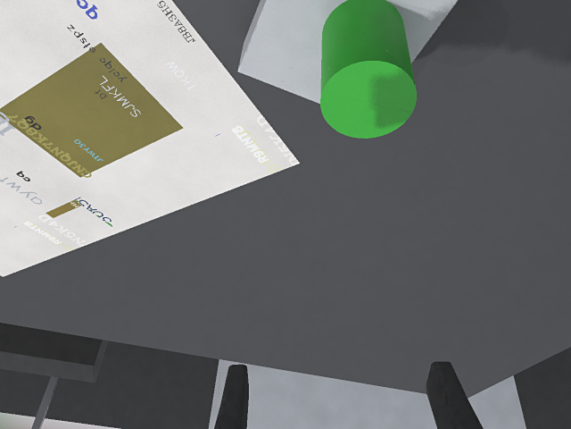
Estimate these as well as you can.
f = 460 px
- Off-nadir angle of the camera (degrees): 51
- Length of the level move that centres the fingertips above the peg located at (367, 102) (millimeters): 14
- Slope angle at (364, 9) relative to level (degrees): 90
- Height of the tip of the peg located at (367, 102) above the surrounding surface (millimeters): 42
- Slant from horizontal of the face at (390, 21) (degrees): 90
